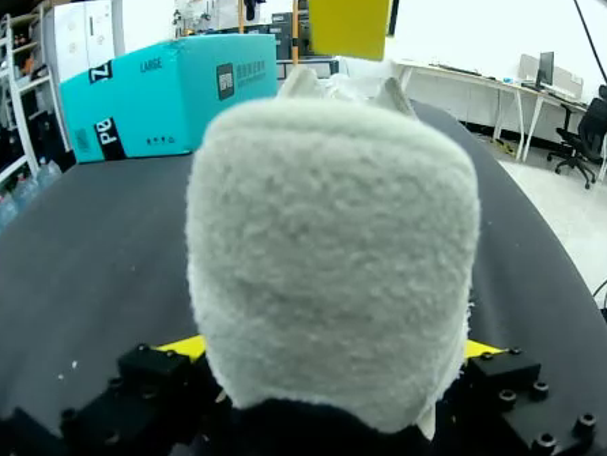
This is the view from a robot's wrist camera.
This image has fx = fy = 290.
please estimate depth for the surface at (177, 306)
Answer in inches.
approximately 6.1 inches
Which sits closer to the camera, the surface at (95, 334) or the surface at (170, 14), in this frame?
the surface at (95, 334)
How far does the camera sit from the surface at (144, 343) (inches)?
approximately 5.2 inches
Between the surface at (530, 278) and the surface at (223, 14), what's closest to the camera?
the surface at (530, 278)
